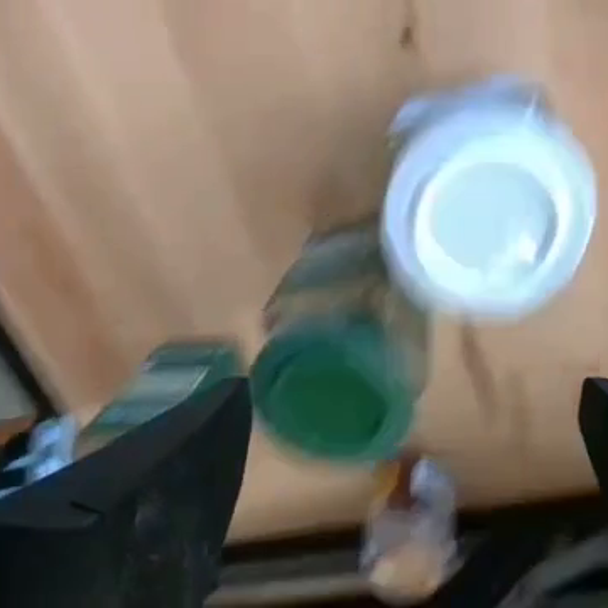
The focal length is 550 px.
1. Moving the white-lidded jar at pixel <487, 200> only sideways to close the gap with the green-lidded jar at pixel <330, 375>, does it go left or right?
left
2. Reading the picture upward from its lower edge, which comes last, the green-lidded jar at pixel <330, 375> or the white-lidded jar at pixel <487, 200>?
the white-lidded jar
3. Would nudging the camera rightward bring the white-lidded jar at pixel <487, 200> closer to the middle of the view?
yes
